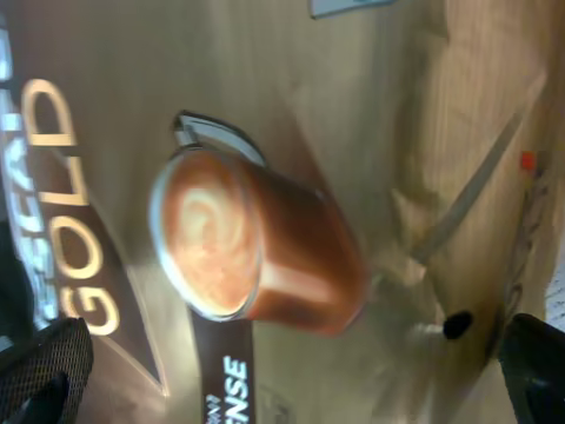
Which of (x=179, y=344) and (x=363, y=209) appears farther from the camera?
(x=179, y=344)

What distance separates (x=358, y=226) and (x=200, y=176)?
0.043m

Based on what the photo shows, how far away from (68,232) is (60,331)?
44 mm

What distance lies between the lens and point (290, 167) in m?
0.085

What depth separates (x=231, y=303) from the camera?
0.346 feet

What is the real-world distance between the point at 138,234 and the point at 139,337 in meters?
0.037

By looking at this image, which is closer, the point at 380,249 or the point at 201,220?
the point at 380,249

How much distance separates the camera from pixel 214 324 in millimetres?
111

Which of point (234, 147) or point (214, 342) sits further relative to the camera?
point (214, 342)

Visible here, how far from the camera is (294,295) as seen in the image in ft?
0.300

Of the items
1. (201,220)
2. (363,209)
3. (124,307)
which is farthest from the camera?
(124,307)

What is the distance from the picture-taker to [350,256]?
3.25 inches

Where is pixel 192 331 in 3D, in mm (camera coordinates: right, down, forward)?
(-27, 36, 116)

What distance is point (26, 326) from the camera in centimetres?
22.2

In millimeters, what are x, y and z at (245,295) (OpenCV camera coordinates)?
(-10, 22, 101)

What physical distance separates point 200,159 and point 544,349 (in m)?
0.087

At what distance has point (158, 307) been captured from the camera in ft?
0.389

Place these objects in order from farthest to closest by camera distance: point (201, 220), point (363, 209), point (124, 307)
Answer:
point (124, 307), point (201, 220), point (363, 209)

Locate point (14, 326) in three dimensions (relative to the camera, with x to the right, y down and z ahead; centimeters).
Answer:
(-15.1, 6.5, 21.8)

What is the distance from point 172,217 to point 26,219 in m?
0.061

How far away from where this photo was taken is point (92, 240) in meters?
0.119

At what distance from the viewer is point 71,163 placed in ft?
0.370
